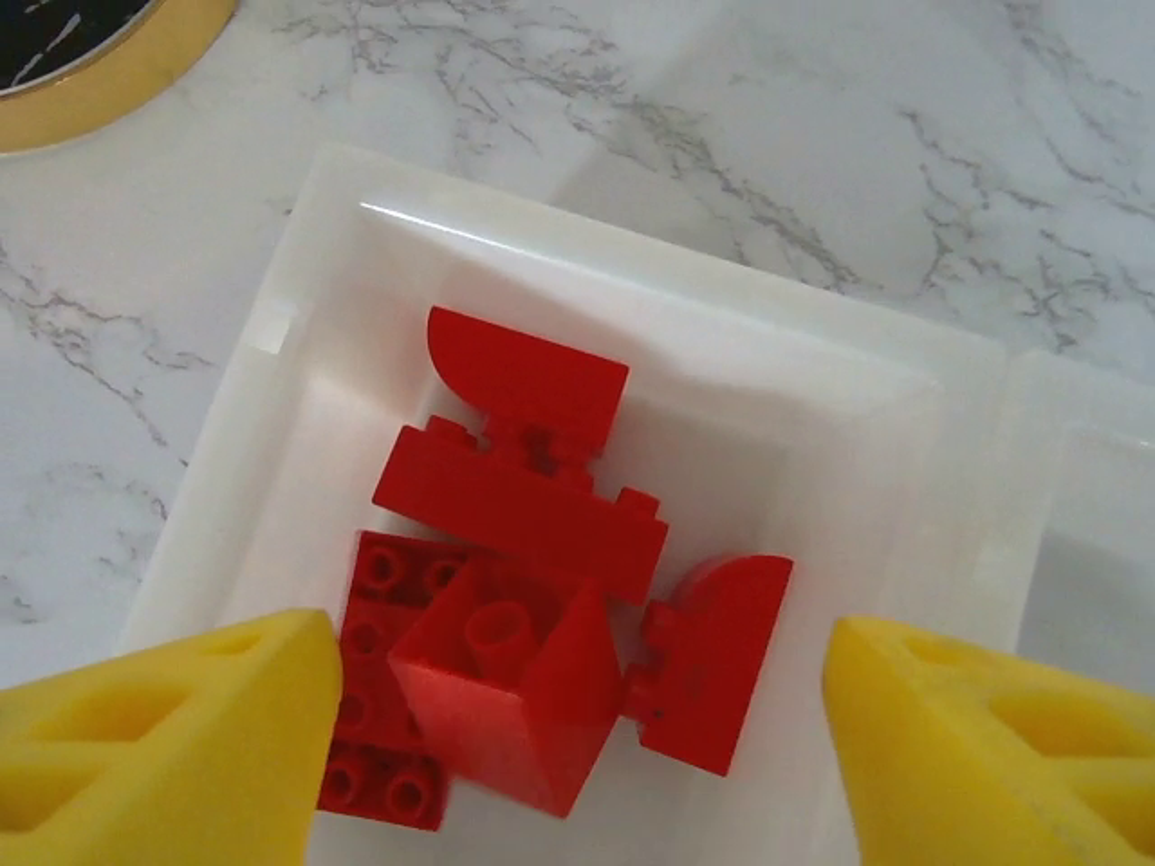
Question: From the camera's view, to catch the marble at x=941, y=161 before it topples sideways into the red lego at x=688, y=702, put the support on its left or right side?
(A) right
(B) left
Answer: (B)

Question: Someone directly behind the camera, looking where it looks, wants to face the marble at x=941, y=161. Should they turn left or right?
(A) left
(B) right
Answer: (B)

